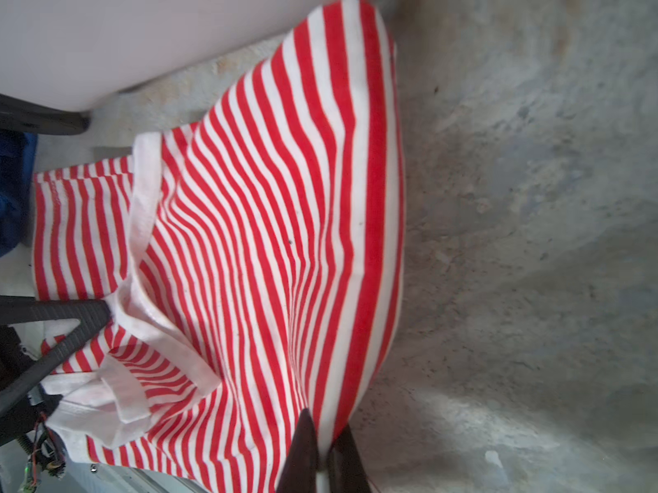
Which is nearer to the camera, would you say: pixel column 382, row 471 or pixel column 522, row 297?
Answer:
pixel column 522, row 297
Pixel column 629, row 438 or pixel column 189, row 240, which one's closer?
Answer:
pixel column 629, row 438
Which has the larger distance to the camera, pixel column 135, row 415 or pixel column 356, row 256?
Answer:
pixel column 135, row 415
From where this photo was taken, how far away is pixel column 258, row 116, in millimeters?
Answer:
113
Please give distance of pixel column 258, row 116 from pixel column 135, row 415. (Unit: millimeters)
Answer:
166
